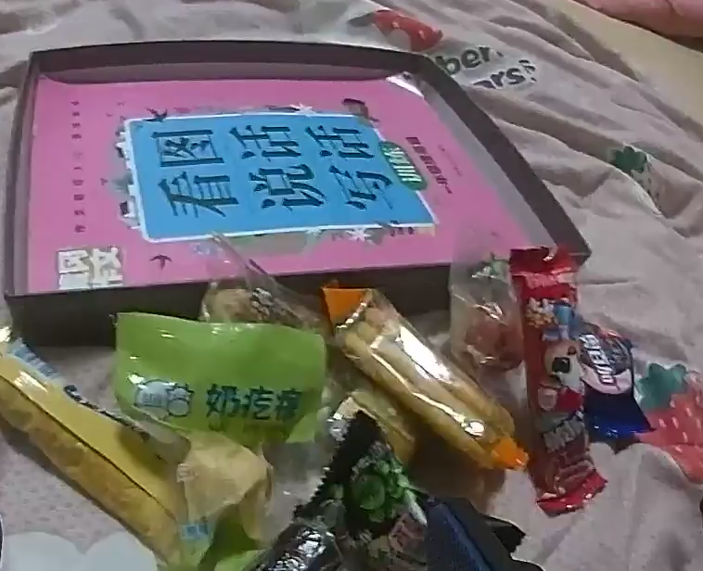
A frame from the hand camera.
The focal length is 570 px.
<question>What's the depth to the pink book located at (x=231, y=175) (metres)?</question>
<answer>0.316</answer>
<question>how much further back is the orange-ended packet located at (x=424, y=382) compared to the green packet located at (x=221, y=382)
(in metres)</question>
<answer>0.037</answer>
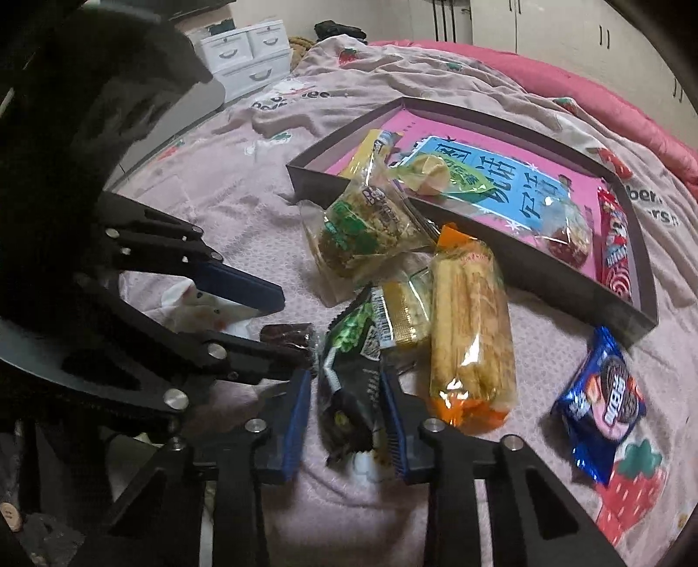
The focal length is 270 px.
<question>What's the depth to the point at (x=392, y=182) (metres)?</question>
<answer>0.144</answer>
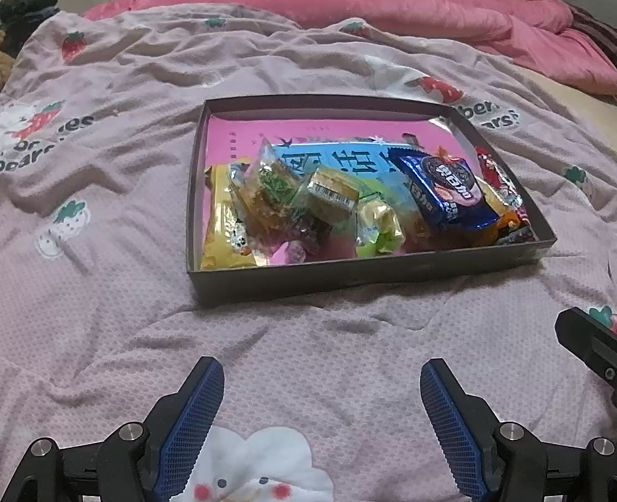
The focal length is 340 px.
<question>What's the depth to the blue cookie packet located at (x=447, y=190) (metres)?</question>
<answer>0.218</answer>
